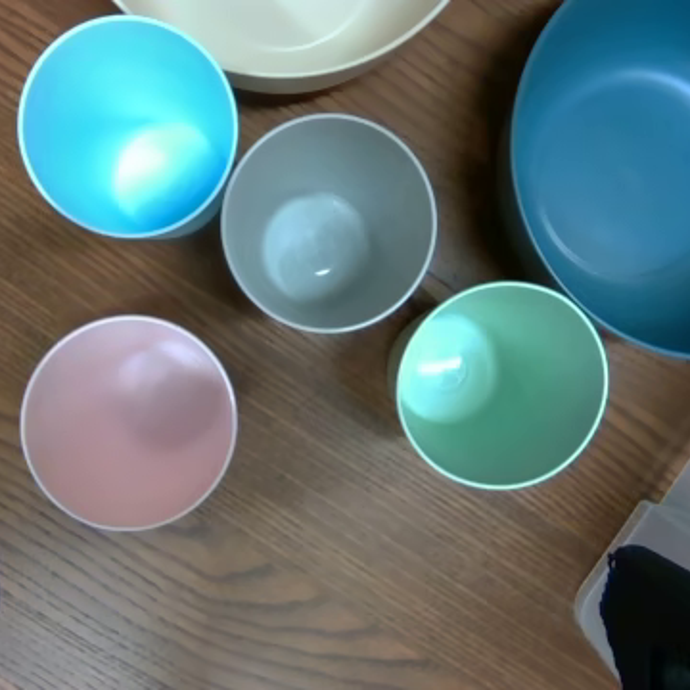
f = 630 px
If the robot clears objects from right to left in the image, which does it pick first, the mint cup at (501, 384) or the pink cup at (129, 422)? the mint cup
If this image were split down the middle into two tiles, which tile would hold the pink cup at (129, 422), left or right? left
If this photo were printed and then turned round through a half circle, which side would the mint cup at (501, 384) be on, right or left? left
Of the light blue cup at (129, 127) or the grey cup at (326, 219), which one would someone be wrong to call the one on the right in this photo? the light blue cup
Taking image rows numbered from the top, is the row of the grey cup at (326, 219) minus the row of the pink cup at (129, 422) positive or negative? negative
